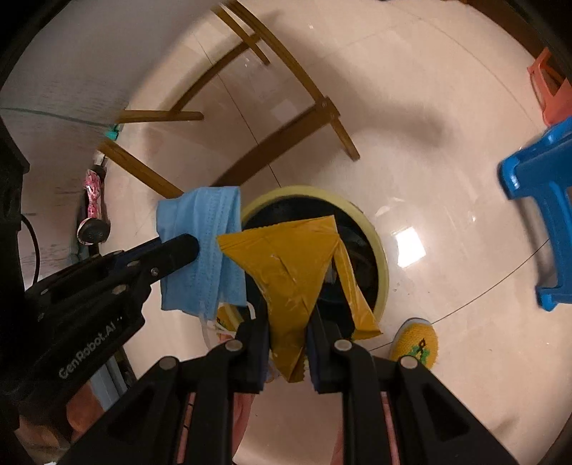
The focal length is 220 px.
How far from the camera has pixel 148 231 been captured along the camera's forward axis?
2.808ft

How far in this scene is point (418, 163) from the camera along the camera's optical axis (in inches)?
15.60

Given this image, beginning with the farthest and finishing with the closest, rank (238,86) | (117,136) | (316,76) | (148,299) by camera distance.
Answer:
(117,136) > (148,299) > (238,86) > (316,76)

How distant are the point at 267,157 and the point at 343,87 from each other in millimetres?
323

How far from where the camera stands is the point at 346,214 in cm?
24.1

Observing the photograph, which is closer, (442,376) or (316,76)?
(442,376)

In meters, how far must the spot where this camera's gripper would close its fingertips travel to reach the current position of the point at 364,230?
0.138

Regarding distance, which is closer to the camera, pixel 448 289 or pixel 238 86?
pixel 448 289

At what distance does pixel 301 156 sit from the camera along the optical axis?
0.521 metres

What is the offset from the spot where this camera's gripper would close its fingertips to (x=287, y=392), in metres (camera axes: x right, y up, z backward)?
(0.002, -0.394, -0.413)

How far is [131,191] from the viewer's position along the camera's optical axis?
972mm

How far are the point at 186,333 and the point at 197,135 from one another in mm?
758

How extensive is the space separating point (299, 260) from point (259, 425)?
822 mm

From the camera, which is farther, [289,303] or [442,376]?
[442,376]

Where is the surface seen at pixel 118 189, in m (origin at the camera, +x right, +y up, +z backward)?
(-1.093, 0.369, -1.084)

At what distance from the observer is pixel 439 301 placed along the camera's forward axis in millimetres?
380

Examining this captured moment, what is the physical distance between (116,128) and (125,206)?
84.5 cm

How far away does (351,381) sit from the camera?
57 millimetres

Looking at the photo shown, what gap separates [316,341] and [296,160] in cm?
51.4

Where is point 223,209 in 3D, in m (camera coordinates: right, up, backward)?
(-0.039, 0.023, -0.132)

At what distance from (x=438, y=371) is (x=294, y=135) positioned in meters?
0.613

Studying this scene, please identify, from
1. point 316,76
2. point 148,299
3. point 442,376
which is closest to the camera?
point 442,376

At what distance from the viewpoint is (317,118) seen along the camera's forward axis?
1.144ft

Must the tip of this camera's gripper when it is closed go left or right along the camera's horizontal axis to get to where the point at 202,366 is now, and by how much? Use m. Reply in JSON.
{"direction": "left", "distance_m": 0.032}

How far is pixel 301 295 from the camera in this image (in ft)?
0.313

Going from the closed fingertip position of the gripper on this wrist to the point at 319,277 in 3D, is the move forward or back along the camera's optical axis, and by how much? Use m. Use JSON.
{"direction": "back", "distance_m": 0.031}

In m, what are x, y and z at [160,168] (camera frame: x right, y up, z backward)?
(-0.560, 0.344, -0.816)
